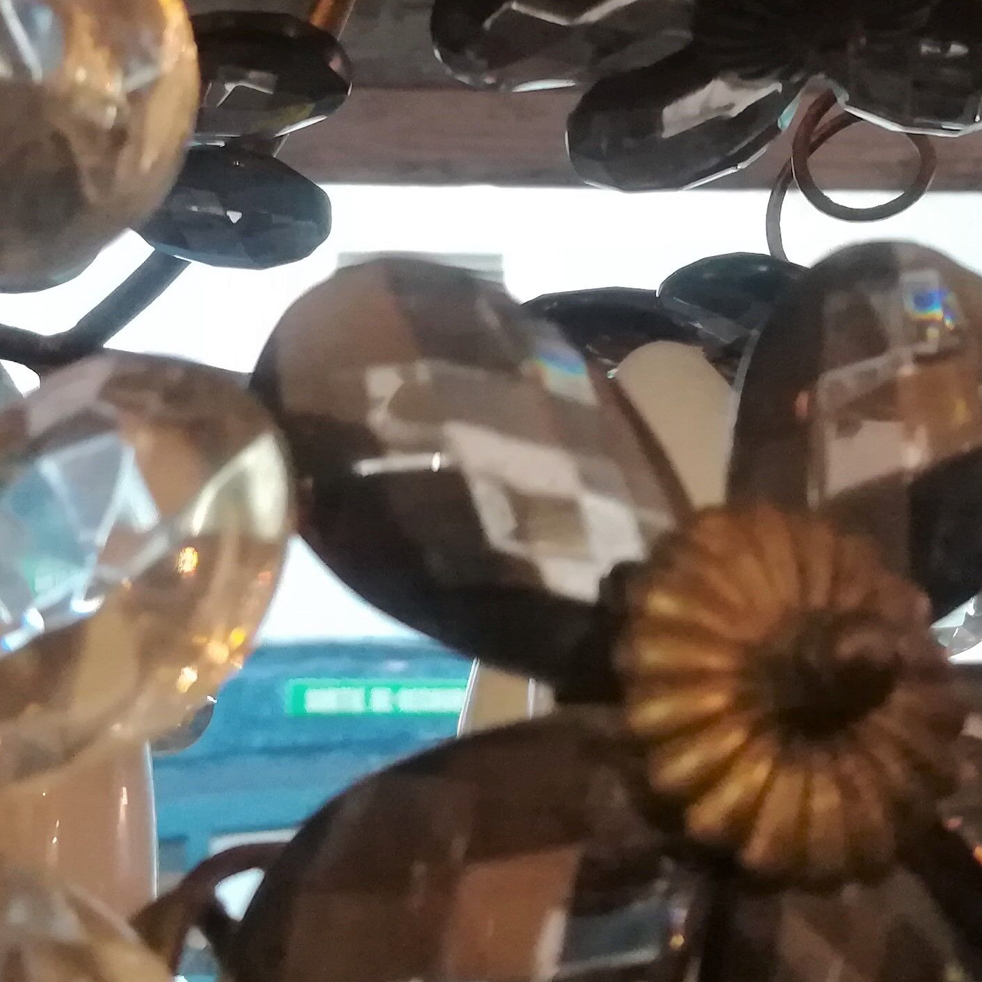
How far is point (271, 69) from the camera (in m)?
0.50
